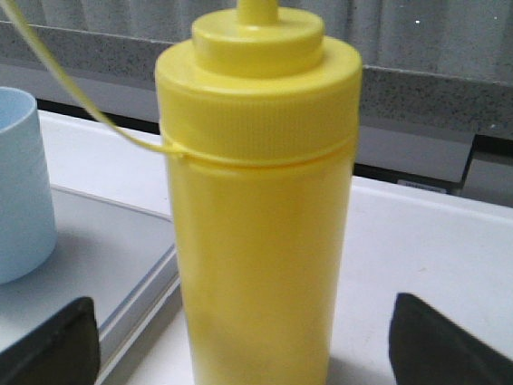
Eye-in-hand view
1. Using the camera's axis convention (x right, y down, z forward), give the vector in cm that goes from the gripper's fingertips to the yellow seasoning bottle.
(0.1, -5.9, -0.8)
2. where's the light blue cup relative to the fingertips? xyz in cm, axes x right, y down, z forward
(-11.5, -2.5, 9.5)
